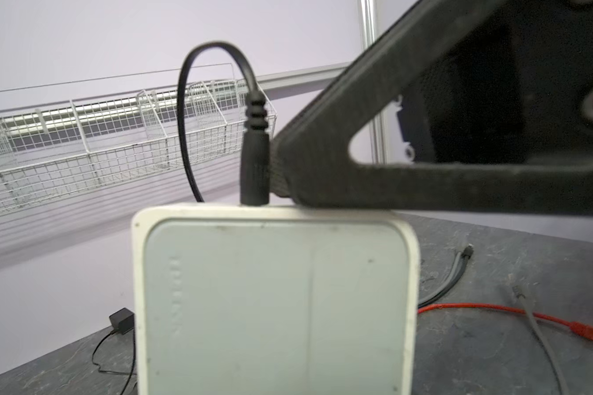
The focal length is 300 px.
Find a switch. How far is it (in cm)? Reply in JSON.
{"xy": [272, 343], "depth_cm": 7.0}
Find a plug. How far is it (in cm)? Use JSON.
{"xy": [254, 160], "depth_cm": 7.8}
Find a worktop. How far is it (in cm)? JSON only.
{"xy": [524, 380], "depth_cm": 31.5}
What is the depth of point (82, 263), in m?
0.598
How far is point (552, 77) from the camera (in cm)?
6.6
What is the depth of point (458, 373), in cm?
33.9
